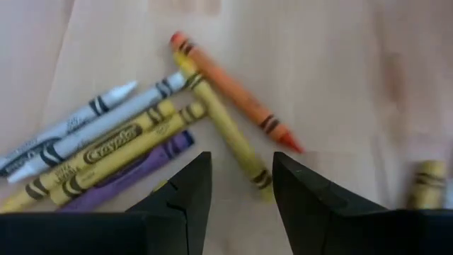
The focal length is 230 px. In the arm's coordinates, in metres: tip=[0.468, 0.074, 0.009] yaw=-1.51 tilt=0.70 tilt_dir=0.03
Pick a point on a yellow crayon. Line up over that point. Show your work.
Yellow crayon: pixel (226, 131)
Where the gripper would land: (247, 166)
Gap right in the picture: about -0.010 m
Gap up in the picture: about 0.018 m
Picture right, in the arm's axes = (cos(yaw), sin(yaw)) = (cos(-1.51), sin(-1.51)) = (0.061, -0.998)
Picture up, in the arm's axes = (-sin(yaw), cos(yaw)) = (0.998, 0.061)
Move = gap right * picture right + gap up * picture up = -0.010 * (0.061, -0.998) + 0.018 * (0.998, 0.061) = (0.017, 0.011) m
Target = tip + move = (0.468, 0.074) + (0.017, 0.011) = (0.485, 0.085) m
Distance to move = sqrt(0.017^2 + 0.011^2) = 0.02025 m
Already lined up (within 0.02 m)? 0.02025 >= 0.02, so no
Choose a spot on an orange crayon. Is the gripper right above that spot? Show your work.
Orange crayon: pixel (237, 92)
Where the gripper would land: (247, 166)
Gap right in the picture: about -0.005 m
Gap up in the picture: about 0.038 m
Picture right, in the arm's axes = (cos(yaw), sin(yaw)) = (cos(-1.51), sin(-1.51)) = (0.061, -0.998)
Picture up, in the arm's axes = (-sin(yaw), cos(yaw)) = (0.998, 0.061)
Move = gap right * picture right + gap up * picture up = -0.005 * (0.061, -0.998) + 0.038 * (0.998, 0.061) = (0.038, 0.007) m
Target = tip + move = (0.468, 0.074) + (0.038, 0.007) = (0.506, 0.081) m
Distance to move = sqrt(0.038^2 + 0.007^2) = 0.039 m
Lined up (within 0.02 m)? 0.039 >= 0.02, so no
